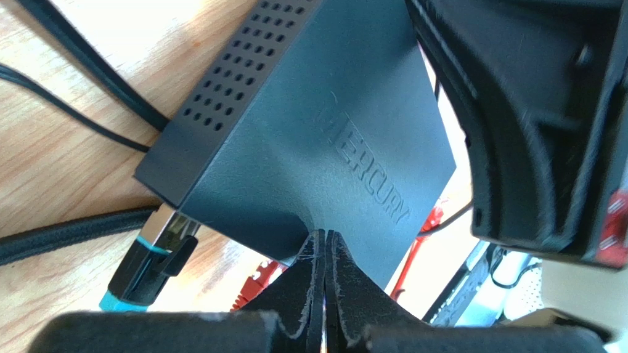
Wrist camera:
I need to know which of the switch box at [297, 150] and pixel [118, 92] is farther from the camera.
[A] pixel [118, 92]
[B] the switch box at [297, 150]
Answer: [B] the switch box at [297, 150]
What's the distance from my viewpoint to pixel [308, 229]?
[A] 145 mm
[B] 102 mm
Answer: [A] 145 mm
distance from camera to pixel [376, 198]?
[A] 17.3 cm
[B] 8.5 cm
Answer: [A] 17.3 cm
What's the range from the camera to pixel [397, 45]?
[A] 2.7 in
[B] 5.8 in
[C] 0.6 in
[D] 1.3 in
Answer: [B] 5.8 in
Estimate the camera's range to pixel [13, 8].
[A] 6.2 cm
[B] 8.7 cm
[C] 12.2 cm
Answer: [B] 8.7 cm
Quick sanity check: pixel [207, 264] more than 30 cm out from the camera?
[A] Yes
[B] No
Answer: [B] No
